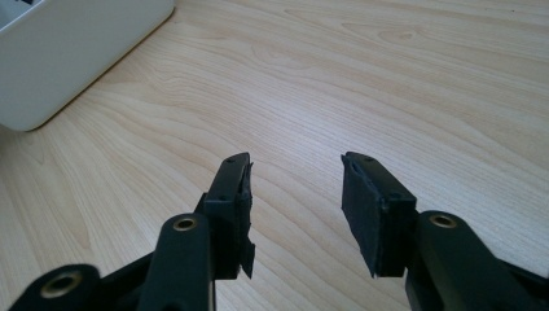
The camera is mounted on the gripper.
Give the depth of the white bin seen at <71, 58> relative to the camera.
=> About 0.321 metres.
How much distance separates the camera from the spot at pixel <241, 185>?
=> About 0.085 metres.
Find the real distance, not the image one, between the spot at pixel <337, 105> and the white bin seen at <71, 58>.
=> About 0.308 metres.
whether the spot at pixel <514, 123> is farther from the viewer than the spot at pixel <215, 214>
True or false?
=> True.
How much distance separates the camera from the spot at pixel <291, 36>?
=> About 0.285 metres.
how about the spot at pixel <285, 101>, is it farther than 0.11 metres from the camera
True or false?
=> True.
